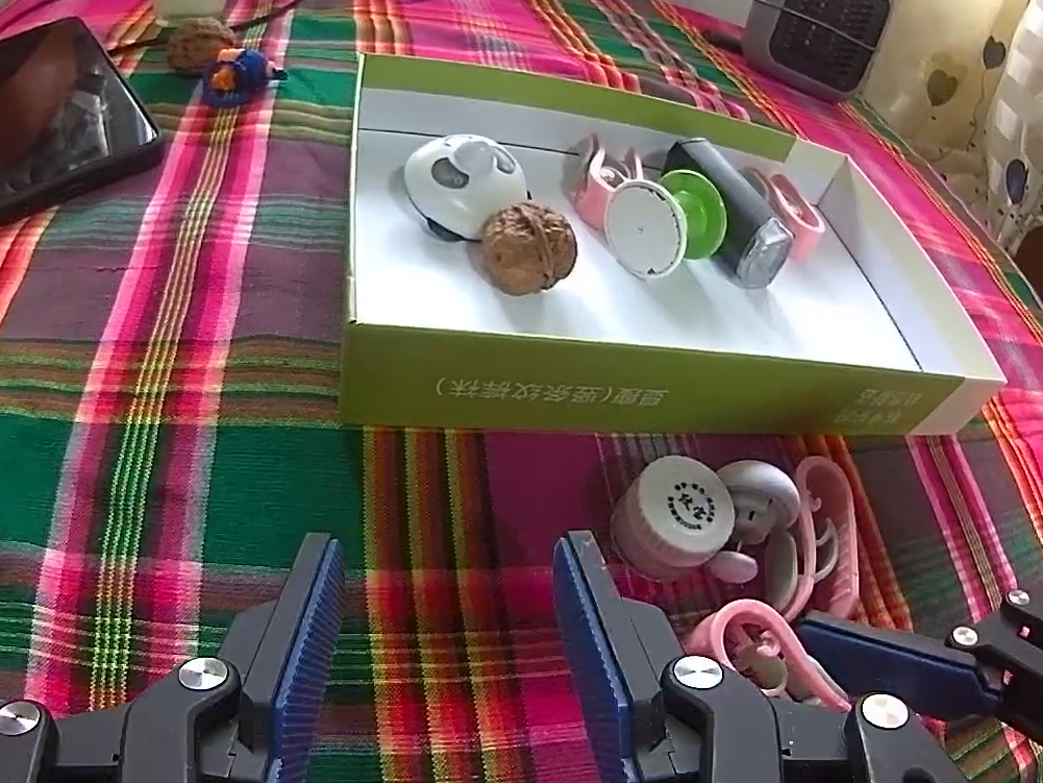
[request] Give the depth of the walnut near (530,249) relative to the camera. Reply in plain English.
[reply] The walnut near (530,249) lies at roughly 18.2 cm from the camera.
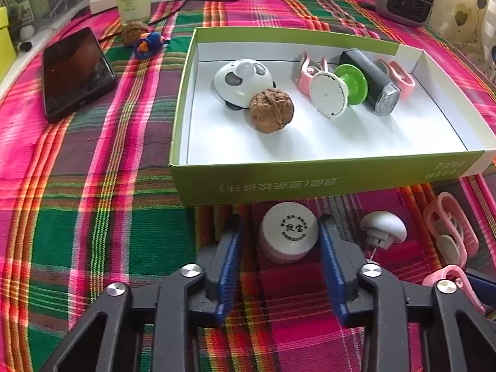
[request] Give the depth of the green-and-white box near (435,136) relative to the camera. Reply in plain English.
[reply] The green-and-white box near (435,136) lies at roughly 19.5 cm from the camera.
